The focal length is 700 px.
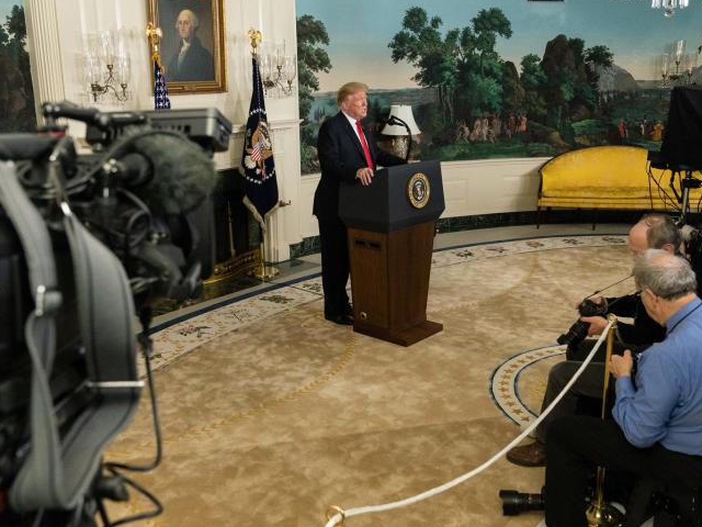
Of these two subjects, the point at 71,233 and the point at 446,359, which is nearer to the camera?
the point at 71,233

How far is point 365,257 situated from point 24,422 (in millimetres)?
4348

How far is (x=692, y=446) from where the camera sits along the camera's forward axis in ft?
8.82

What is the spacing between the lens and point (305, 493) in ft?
11.5

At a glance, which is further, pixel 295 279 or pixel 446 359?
pixel 295 279

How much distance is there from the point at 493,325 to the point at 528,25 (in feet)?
18.2

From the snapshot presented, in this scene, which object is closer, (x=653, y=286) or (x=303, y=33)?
(x=653, y=286)

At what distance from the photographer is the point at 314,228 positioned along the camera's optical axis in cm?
832

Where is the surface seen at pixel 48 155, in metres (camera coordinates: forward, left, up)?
(1.17, 0.51, 0.18)

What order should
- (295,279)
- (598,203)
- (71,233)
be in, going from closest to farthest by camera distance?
(71,233), (295,279), (598,203)

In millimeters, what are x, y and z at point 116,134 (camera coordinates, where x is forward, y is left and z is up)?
(1417, 478, 263)

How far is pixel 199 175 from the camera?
1.36m

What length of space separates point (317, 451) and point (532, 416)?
136 cm

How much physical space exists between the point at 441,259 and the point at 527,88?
10.9ft

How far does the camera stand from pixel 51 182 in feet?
3.76

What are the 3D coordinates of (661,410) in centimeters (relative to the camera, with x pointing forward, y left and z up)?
(263, -115, -54)

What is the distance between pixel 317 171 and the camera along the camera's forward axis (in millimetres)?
8352

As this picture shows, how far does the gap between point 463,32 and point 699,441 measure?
766 cm

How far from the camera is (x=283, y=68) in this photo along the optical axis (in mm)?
7408

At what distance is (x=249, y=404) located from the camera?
14.5 ft

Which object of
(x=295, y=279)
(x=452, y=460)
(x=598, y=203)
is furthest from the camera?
(x=598, y=203)

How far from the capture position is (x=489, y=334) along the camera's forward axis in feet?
18.5

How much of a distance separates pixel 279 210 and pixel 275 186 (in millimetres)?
545
